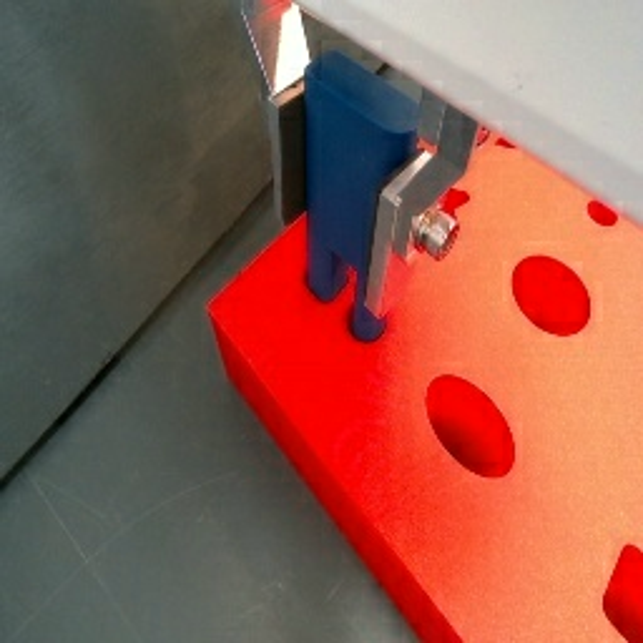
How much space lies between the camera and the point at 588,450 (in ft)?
0.49

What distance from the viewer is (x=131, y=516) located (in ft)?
0.62

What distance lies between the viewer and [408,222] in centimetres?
11.1

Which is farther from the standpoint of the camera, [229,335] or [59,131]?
[59,131]

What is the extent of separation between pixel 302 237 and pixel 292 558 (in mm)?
114

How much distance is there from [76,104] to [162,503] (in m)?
0.16

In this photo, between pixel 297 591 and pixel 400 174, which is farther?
pixel 297 591

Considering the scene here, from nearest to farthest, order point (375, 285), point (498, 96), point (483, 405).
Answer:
point (498, 96)
point (375, 285)
point (483, 405)

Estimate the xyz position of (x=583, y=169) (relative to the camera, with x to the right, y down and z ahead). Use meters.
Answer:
(0.043, -0.018, 0.062)

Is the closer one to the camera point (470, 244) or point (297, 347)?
point (297, 347)

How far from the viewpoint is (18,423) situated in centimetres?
19.2

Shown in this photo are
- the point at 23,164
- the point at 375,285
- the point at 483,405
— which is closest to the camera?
the point at 375,285

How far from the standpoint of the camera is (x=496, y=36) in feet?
0.21

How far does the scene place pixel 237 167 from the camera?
258 mm

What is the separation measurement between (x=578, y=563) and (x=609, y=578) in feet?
0.03

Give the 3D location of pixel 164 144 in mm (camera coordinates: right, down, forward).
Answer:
(-88, -79, 230)

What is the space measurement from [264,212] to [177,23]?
3.87 inches

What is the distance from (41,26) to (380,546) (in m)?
0.24

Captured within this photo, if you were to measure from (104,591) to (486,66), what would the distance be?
8.04 inches

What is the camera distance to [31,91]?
192 millimetres

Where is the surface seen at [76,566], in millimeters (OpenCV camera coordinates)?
(-109, 83, 178)

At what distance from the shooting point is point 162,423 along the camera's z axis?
20.7cm

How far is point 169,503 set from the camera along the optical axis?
190 mm
